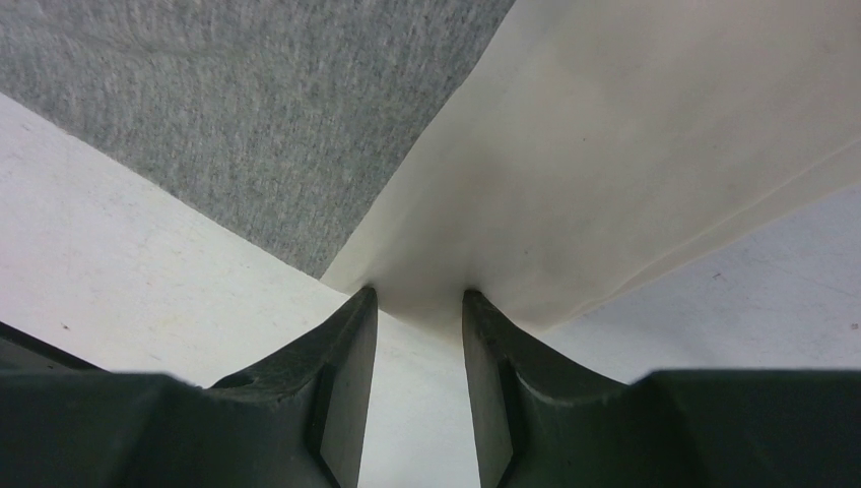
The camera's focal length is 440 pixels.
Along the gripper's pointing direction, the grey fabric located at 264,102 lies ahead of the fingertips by 1.7 centimetres.
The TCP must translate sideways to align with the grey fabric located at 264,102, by 3.8 centimetres left.
